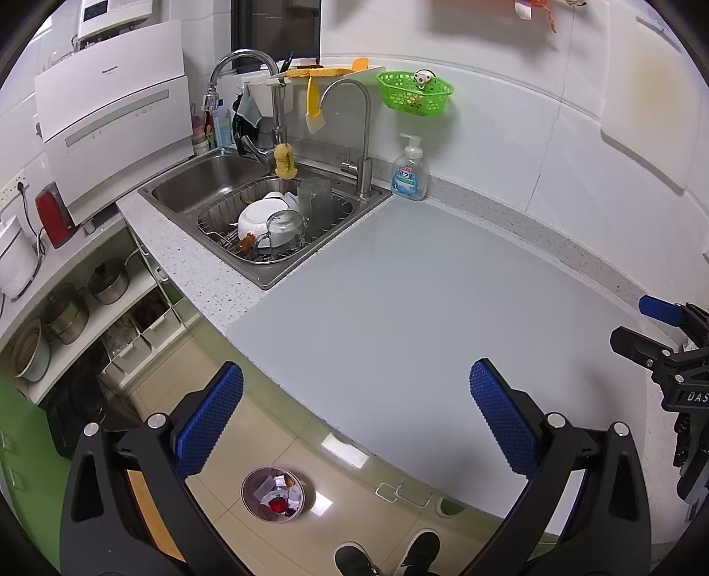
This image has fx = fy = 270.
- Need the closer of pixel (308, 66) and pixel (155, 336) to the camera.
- pixel (308, 66)
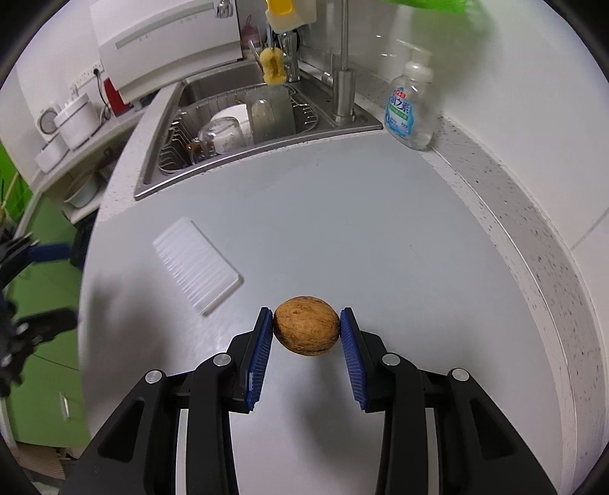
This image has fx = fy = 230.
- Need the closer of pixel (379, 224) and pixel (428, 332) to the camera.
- pixel (428, 332)
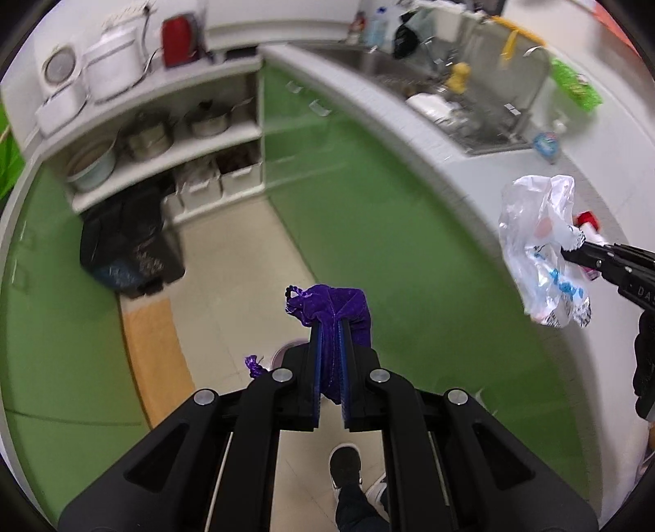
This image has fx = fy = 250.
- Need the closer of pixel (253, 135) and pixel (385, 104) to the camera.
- pixel (385, 104)
